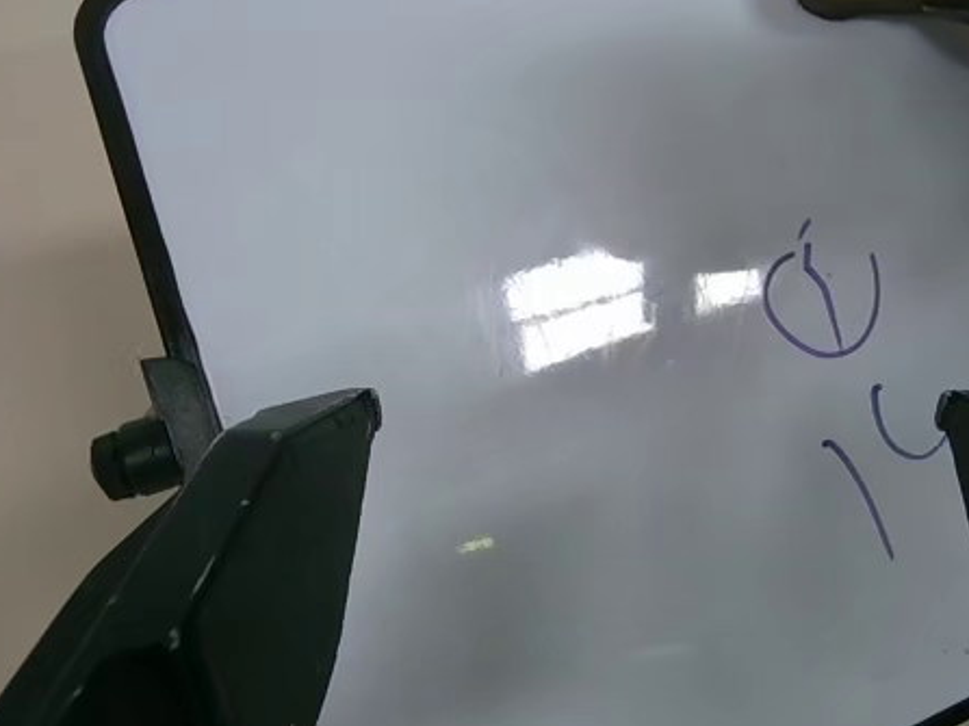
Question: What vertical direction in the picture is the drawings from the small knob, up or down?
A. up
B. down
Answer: A

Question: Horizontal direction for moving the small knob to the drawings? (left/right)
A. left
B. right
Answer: B

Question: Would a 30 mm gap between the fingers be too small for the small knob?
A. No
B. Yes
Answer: A

